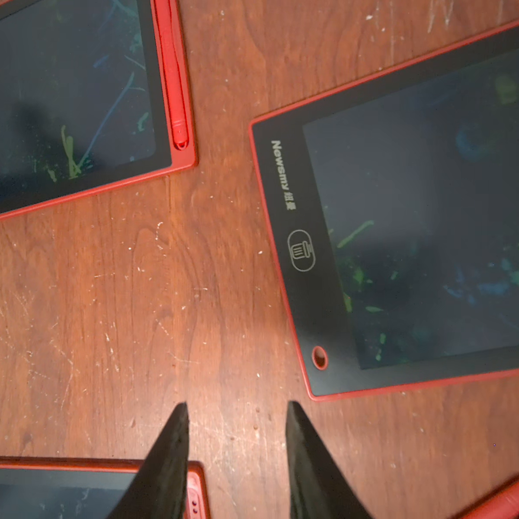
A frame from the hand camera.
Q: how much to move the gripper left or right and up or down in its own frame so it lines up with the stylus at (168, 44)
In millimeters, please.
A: left 45 mm, up 116 mm
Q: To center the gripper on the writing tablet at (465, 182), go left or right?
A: right
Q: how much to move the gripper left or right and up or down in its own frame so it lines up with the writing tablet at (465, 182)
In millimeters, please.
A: right 104 mm, up 56 mm
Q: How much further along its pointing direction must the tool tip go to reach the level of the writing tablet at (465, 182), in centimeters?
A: 7.5 cm
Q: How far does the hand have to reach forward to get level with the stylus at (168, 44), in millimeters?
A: 145 mm
